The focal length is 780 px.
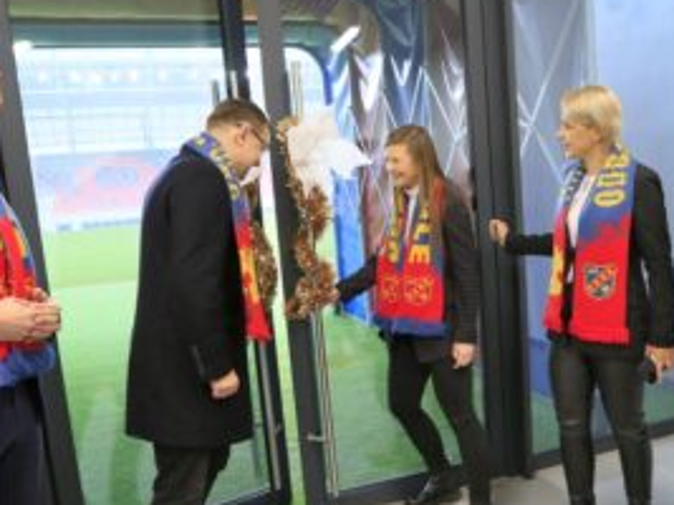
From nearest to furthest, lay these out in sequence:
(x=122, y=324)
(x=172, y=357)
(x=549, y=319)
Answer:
(x=172, y=357) → (x=549, y=319) → (x=122, y=324)

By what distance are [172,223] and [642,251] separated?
1389 millimetres

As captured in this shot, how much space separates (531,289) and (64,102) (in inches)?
83.3

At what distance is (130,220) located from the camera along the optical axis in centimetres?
301

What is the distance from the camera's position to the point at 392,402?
2.95 m

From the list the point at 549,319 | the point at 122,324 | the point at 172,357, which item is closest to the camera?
the point at 172,357

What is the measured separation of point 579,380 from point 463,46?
56.4 inches

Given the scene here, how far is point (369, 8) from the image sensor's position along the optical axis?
3.52 meters

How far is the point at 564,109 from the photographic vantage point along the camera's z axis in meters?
2.45

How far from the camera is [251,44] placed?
11.2 ft

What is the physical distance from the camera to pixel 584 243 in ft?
7.97

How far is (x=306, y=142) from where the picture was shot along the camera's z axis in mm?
2731

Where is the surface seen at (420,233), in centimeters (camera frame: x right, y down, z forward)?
(30, -6, 273)

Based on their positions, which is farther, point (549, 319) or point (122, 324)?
point (122, 324)

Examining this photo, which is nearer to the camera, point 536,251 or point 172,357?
point 172,357

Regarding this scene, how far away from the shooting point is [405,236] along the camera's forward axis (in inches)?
109

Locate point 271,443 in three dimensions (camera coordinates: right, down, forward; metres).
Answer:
(-0.26, 0.78, 3.19)

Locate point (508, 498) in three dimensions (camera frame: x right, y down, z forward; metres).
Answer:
(0.70, 1.01, 3.09)

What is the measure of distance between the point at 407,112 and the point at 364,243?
0.66m

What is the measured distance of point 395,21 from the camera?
11.6 feet

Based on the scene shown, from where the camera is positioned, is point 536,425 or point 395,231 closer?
point 395,231

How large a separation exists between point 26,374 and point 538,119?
8.18 feet

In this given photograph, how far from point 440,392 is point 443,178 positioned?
774mm
